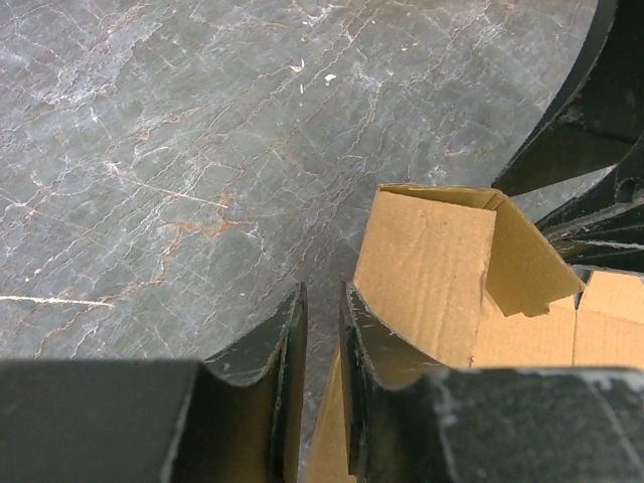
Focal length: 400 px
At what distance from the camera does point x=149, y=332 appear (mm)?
It's about 229 millimetres away.

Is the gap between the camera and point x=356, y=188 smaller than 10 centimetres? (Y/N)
N.

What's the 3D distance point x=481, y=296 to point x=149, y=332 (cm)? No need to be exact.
Around 18 centimetres, point to point.

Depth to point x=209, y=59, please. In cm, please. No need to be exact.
About 28 centimetres.

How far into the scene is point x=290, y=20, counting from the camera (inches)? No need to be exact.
Roughly 12 inches from the viewpoint.

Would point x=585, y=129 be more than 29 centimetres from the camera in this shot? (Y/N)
N.

